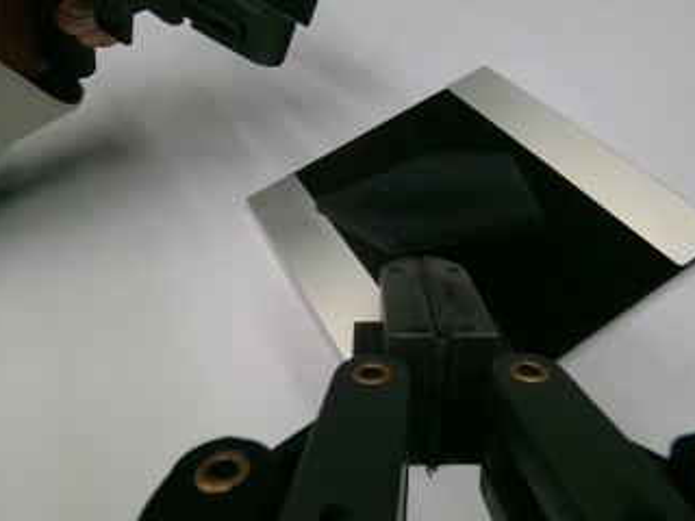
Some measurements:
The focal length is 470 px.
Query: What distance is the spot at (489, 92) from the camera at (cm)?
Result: Around 26.3 cm.
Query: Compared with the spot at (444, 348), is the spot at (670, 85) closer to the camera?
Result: Nope.
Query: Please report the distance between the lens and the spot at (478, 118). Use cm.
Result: Around 25.3 cm.
